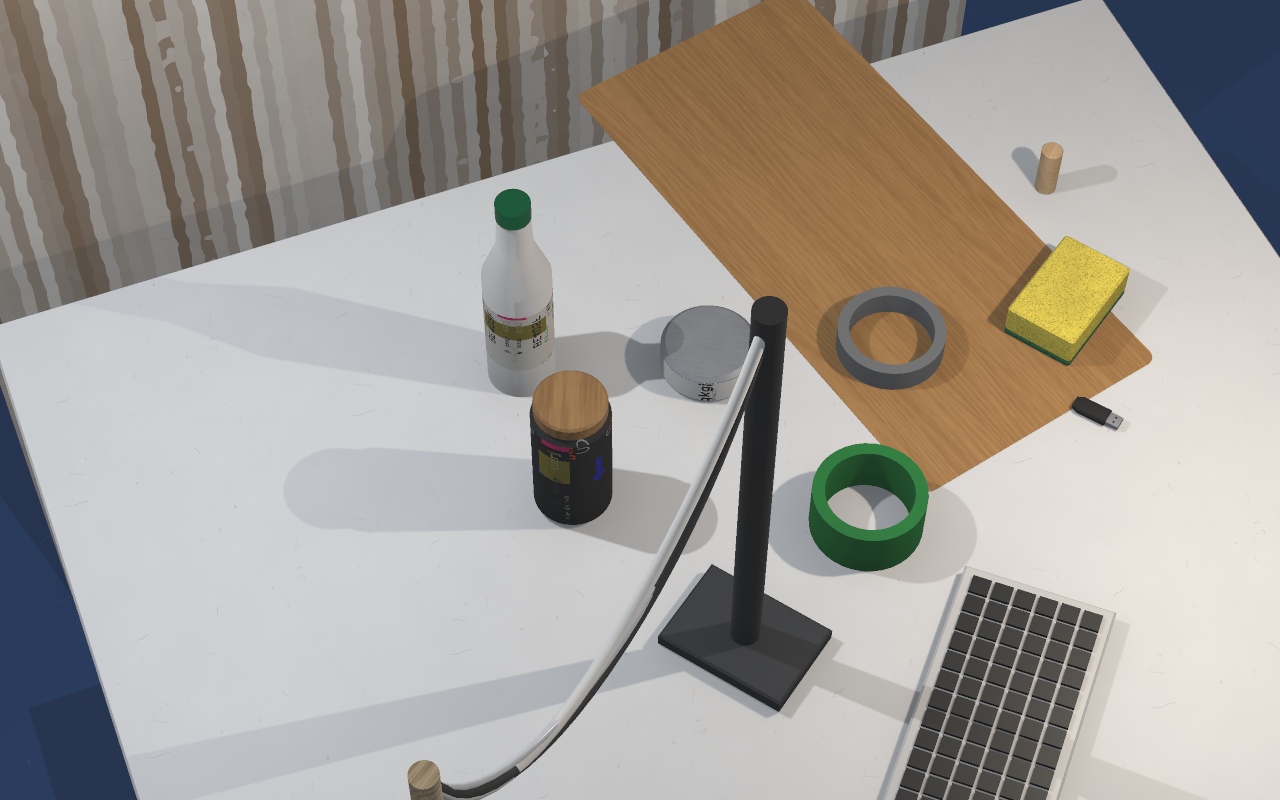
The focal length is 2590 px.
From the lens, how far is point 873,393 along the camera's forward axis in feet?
7.46

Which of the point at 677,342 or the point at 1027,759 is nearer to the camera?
the point at 1027,759

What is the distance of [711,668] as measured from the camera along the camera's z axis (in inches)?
82.86

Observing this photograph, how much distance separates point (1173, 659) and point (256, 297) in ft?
2.84

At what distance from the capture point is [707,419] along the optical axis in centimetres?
225.9

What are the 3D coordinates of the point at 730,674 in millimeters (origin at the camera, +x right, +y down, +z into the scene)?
(73, 222, 2096)

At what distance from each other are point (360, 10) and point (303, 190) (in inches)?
10.00

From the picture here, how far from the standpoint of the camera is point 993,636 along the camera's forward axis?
211.5cm

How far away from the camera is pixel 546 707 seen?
6.873 ft

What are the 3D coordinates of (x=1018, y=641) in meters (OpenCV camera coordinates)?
(0.309, 0.197, 2.113)

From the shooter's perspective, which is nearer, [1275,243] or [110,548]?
[110,548]

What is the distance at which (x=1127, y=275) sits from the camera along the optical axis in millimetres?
2313

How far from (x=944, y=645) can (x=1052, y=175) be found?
0.51m

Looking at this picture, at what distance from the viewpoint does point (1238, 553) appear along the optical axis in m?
2.18

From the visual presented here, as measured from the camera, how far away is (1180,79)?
11.957 feet

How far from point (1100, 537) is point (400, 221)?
69.9 centimetres

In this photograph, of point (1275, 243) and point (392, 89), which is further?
point (1275, 243)
